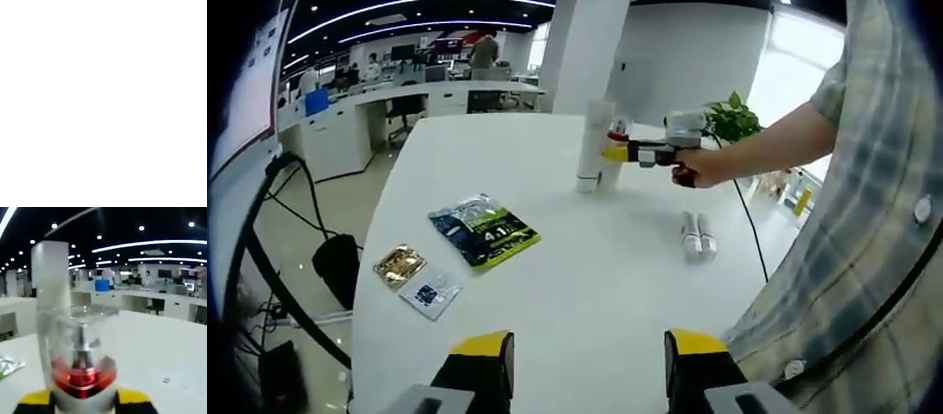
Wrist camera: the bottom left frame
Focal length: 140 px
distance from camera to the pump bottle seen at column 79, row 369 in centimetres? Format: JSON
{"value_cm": 8}
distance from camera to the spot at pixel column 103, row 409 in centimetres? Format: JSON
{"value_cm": 8}
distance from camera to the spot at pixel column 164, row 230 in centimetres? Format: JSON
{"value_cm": 362}
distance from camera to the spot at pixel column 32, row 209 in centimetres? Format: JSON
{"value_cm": 243}
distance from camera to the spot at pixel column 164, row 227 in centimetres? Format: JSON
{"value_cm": 340}
